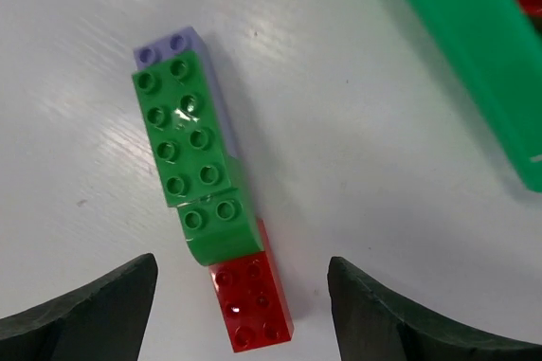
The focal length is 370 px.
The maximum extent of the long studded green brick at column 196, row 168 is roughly 61 millimetres.
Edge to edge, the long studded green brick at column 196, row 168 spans 32 millimetres.
